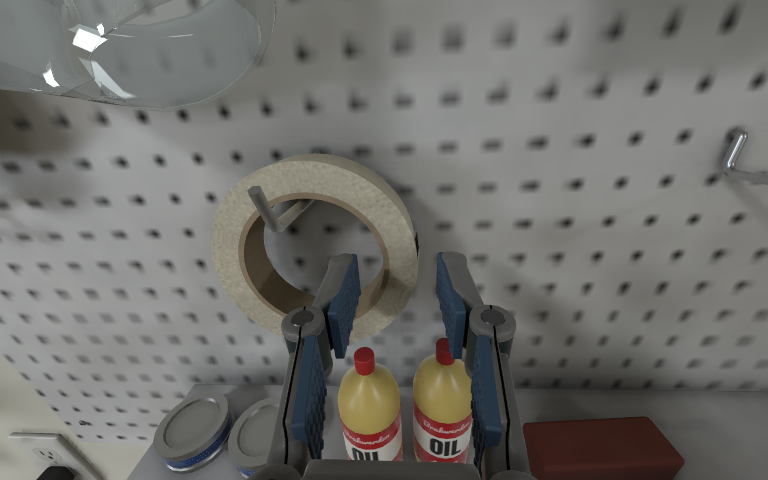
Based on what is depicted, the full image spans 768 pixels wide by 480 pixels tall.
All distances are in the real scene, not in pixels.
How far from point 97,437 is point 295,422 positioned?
0.445 meters

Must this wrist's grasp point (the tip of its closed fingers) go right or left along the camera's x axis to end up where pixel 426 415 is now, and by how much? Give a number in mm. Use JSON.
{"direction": "right", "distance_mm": 19}

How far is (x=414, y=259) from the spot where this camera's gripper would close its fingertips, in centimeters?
2.4

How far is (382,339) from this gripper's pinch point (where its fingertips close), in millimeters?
119

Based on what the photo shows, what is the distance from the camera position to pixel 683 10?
0.437 feet

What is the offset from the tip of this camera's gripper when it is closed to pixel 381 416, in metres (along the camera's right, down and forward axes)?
(-0.008, 0.075, 0.026)

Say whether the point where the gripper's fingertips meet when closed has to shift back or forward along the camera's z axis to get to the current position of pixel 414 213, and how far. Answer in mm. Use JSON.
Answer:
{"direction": "forward", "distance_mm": 52}

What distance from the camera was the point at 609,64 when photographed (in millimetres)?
144

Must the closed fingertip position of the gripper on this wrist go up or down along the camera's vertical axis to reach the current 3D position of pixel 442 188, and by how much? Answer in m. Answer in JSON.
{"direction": "up", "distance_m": 0.055}

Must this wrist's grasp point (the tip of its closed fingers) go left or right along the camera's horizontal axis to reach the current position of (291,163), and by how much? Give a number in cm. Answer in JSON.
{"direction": "left", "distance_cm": 4.9}

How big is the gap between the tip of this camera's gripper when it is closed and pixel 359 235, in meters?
0.070

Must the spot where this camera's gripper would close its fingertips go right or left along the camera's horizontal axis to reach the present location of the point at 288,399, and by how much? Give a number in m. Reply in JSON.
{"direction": "left", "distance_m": 0.031}

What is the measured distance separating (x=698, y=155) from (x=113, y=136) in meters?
0.340

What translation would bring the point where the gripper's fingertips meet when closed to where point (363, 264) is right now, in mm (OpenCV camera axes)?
(-21, -6, 71)

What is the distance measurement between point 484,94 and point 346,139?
7.9 centimetres

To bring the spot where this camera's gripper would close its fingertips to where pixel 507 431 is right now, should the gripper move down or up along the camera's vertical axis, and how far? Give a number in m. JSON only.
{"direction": "down", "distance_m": 0.022}

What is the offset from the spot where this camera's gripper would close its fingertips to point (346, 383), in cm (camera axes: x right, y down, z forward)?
(-2.8, 6.1, 3.5)

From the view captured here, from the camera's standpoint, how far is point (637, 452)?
184mm

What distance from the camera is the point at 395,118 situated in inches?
6.33

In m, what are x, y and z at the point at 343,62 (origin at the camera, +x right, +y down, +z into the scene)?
(-0.021, -0.093, 0.150)
